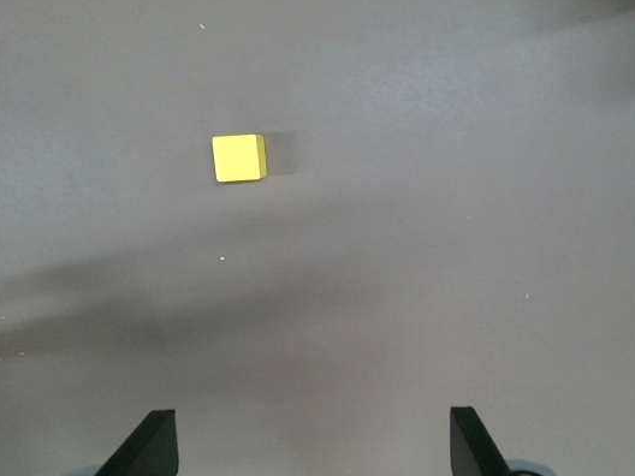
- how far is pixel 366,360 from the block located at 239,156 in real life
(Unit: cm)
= 30.6
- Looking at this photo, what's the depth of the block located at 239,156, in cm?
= 51.9
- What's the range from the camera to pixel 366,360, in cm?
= 61.2
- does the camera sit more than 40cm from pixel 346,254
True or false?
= True
